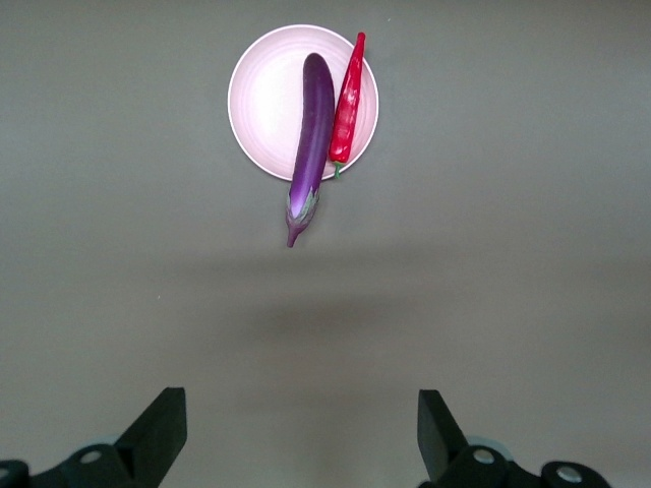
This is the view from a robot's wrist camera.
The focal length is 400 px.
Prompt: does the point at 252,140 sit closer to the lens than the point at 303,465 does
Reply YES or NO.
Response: YES

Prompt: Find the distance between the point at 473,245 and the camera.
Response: 58.3 centimeters from the camera.

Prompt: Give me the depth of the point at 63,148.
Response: Close to 53.9 centimeters.

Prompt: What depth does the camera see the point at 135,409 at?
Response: I'd say 60.8 centimeters.

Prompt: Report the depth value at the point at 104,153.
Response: Looks like 54.2 centimeters.

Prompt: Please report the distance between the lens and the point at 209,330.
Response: 59.0 centimeters, roughly.

